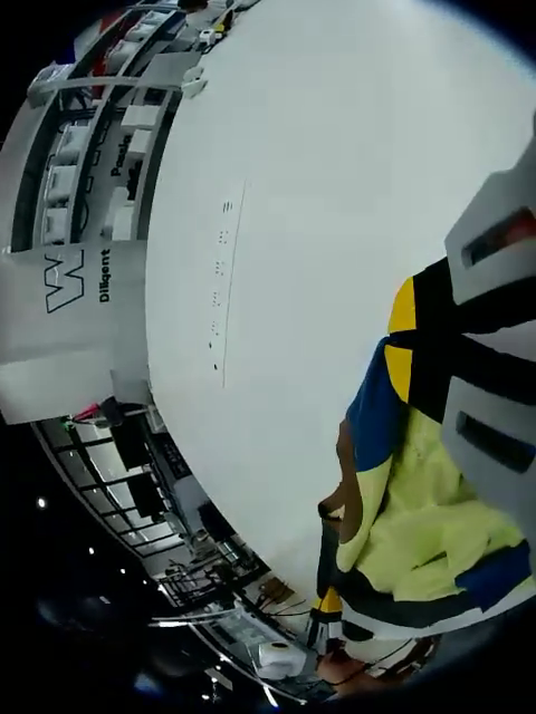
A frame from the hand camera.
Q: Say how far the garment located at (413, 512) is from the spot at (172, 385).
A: 23.9 inches
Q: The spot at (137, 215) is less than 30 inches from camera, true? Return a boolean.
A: False
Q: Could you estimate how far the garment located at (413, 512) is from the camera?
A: 4.2 inches
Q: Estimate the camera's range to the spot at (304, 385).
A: 8.4 inches
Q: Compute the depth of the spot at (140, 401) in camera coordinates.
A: 78.6 inches
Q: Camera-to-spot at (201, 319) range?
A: 14.5 inches
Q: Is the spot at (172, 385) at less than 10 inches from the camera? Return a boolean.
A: False
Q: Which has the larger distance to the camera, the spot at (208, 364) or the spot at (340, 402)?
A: The spot at (208, 364)
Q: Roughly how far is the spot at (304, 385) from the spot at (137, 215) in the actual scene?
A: 72.7 inches
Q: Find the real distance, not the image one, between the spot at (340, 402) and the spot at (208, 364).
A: 9.7 inches
